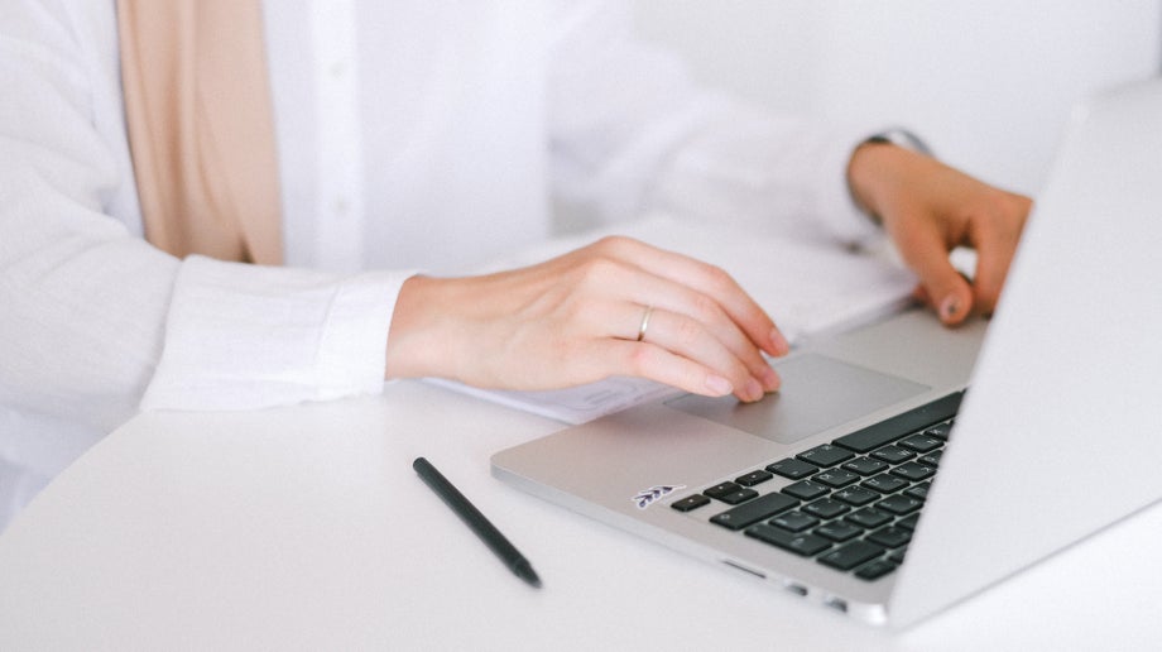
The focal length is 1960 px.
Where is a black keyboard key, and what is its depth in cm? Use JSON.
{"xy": [902, 425], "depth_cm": 79.2}
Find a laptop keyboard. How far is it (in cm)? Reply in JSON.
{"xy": [841, 493], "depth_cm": 72.2}
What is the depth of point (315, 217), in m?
1.179
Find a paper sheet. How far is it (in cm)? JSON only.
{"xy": [760, 269], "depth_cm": 103.3}
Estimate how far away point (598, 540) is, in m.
0.722
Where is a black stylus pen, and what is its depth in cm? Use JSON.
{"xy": [476, 521], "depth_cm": 73.2}
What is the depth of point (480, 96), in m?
1.317
